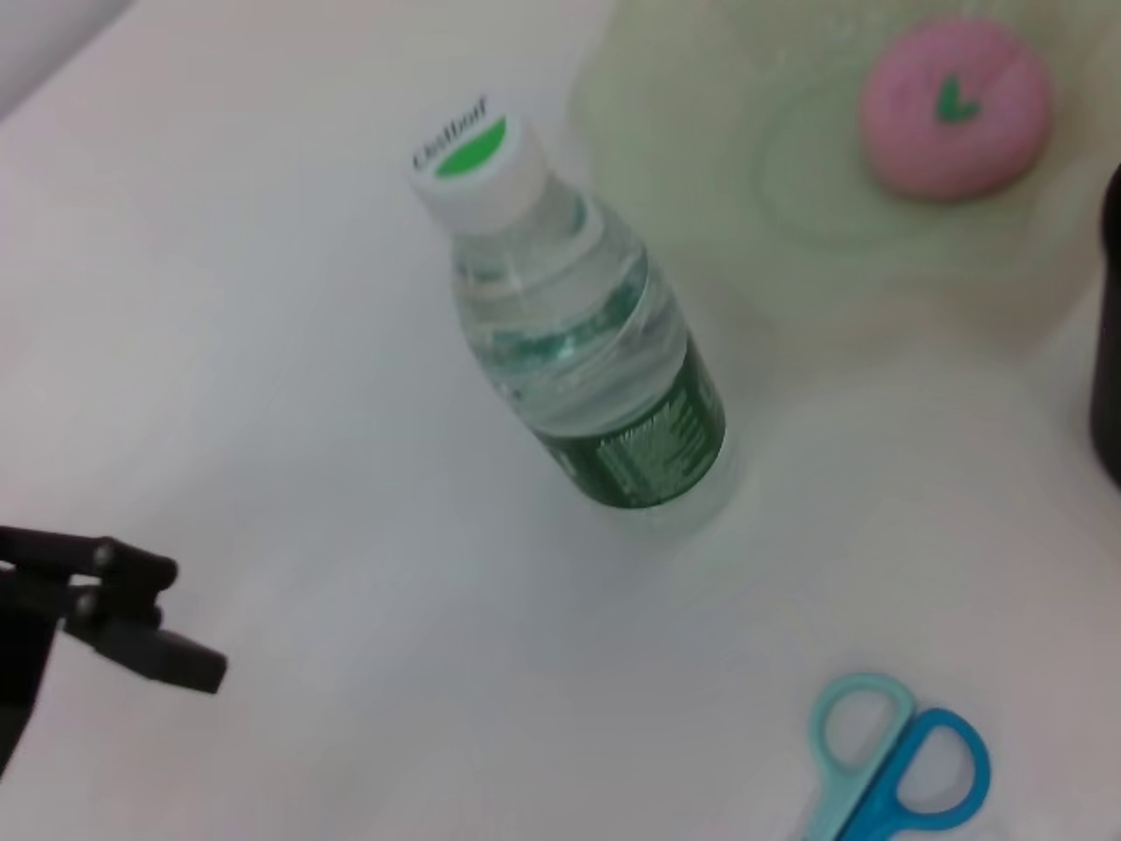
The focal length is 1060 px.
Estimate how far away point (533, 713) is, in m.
0.360
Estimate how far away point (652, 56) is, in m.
0.439
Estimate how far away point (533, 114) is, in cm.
51.4
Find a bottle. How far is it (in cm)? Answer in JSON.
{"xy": [585, 368], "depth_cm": 29.3}
